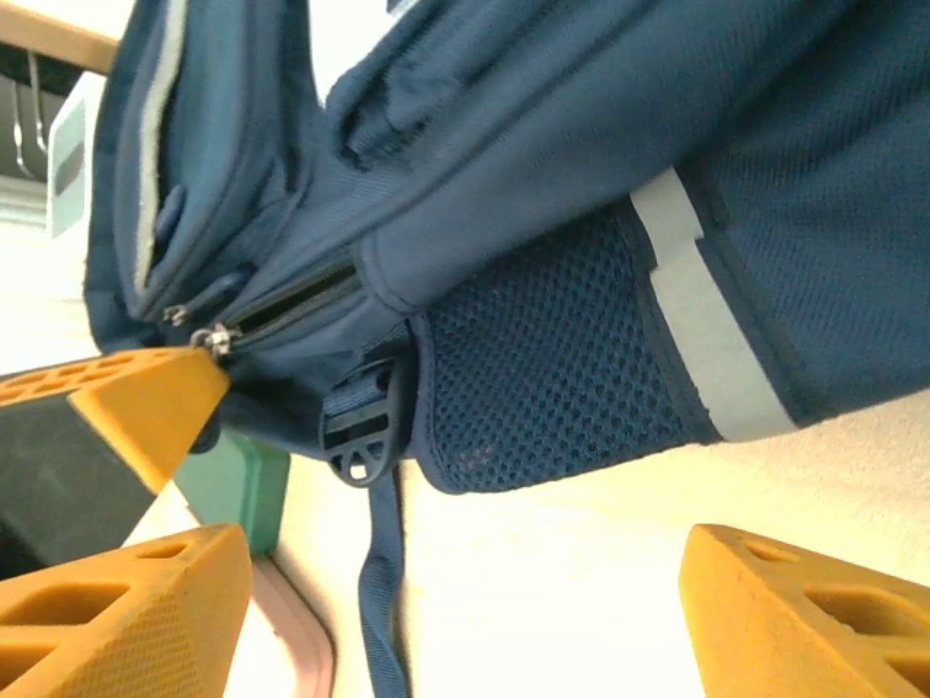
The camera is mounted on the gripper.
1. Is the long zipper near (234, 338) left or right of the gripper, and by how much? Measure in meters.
Left: 0.076 meters
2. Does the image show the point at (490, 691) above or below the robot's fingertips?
Below
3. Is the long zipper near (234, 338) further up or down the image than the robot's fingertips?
Up
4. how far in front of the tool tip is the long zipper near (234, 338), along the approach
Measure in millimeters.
96 millimeters
